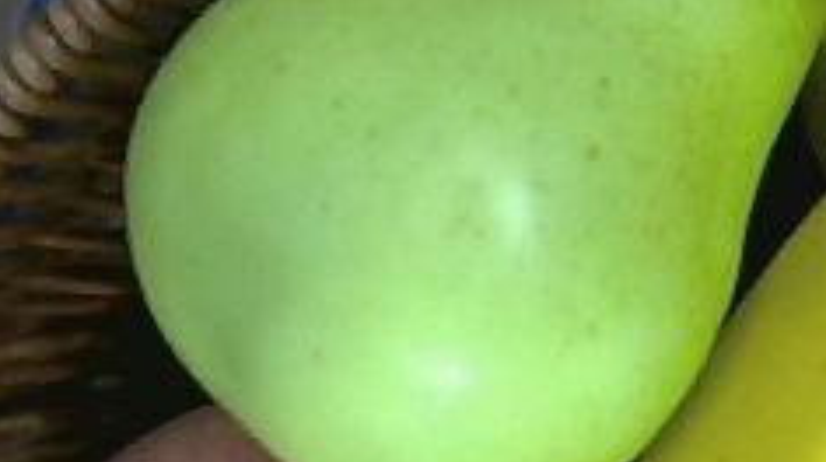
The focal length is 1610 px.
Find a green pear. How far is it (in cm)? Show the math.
Position in the image: (453, 155)
Edges: (174, 51), (740, 245)
Size in pixels = √((740 − 174)² + (245 − 51)²) = 598 px
Real size ≈ 6.6 cm
Depth = focal length × real size / size in pixels = 1610 × 6.6 / 598 = 17.8 cm
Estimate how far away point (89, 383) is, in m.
0.23
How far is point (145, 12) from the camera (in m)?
0.19
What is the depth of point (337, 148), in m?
0.16
